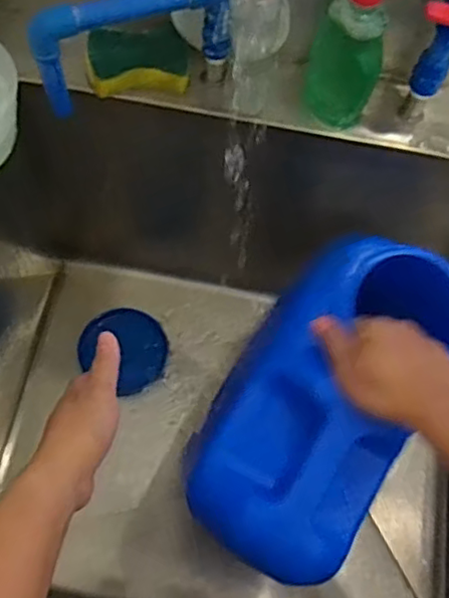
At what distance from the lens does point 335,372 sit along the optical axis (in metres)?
0.527

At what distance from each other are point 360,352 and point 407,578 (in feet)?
1.531

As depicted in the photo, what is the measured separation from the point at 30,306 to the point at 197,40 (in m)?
0.494

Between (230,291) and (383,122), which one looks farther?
(230,291)

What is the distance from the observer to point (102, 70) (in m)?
0.628

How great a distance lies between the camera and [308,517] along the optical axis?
0.532 m

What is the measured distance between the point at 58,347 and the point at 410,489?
1.772 feet

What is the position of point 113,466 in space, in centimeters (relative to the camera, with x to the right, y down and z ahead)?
(-15.1, 22.6, 85.5)

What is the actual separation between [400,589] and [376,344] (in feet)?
1.552

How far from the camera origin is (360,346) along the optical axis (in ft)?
1.673

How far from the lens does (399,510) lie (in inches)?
33.91

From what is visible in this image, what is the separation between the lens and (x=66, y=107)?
59.8 cm

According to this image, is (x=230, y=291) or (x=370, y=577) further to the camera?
(x=230, y=291)

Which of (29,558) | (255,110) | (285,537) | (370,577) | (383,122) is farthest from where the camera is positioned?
(370,577)

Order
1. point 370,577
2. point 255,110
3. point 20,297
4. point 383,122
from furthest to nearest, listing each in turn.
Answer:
1. point 20,297
2. point 370,577
3. point 383,122
4. point 255,110

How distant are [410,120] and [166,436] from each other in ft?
1.672

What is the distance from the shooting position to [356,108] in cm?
60.2

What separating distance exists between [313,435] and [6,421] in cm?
49.5

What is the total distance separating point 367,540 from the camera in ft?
2.784

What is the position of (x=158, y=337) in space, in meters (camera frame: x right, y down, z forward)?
(-0.095, 0.055, 0.908)

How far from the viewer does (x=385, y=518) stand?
858 mm

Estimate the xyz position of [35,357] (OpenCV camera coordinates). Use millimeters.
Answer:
(-277, 85, 924)

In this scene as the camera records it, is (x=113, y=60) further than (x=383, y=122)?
No
